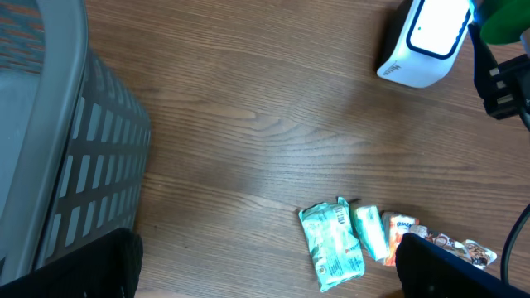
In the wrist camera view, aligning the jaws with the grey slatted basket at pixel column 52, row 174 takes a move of 10.0 centimetres left and 0.7 centimetres up.
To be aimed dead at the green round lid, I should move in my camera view up.
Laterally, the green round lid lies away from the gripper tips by 22.0 centimetres right.
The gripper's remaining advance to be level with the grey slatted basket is 3.6 centimetres.
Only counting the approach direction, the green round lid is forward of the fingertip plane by 21.0 centimetres.
